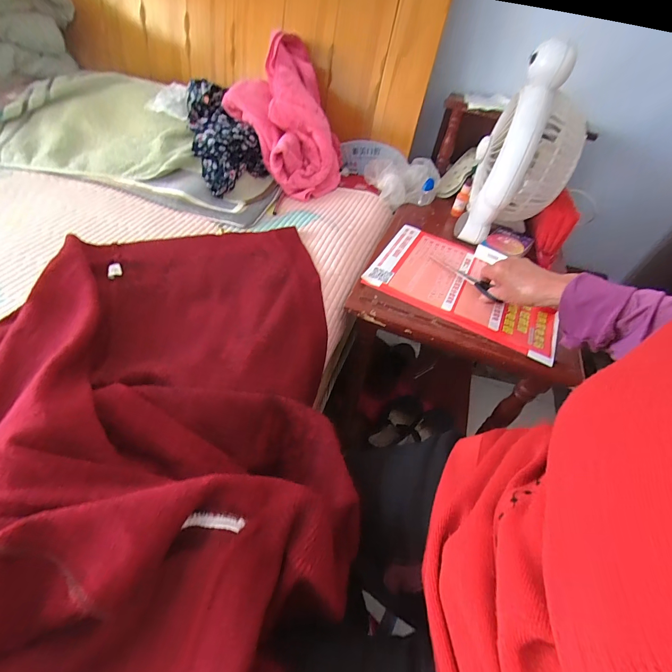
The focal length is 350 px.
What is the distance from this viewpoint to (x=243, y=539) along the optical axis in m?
0.256

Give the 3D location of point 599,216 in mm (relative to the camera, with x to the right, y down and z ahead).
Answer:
(614, -279, 807)

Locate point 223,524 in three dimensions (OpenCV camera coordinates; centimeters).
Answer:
(-8.3, 13.9, 25.5)

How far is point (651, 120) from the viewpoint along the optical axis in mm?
663

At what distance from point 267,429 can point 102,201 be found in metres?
0.557

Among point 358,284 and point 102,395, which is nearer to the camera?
point 102,395

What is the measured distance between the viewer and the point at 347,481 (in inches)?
13.39

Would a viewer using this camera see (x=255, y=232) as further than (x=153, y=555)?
Yes

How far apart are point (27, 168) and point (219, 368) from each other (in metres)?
0.648

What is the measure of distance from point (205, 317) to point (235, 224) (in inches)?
8.91

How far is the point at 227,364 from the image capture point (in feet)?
1.283

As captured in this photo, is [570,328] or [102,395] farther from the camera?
[570,328]

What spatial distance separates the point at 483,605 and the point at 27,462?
1.041 ft

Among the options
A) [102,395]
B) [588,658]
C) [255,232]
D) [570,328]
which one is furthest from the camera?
[255,232]

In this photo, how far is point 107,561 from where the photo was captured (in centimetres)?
21.8

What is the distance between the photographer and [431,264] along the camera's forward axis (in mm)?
586

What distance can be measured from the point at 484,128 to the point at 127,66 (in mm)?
935

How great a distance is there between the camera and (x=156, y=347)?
1.298 feet

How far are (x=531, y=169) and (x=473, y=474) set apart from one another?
1.755 feet

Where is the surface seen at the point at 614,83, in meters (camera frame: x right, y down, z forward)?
(0.458, -0.416, 0.571)

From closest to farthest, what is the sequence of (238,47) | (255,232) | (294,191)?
(255,232)
(294,191)
(238,47)

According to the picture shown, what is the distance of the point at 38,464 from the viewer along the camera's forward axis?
246mm

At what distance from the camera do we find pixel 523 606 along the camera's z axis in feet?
0.575
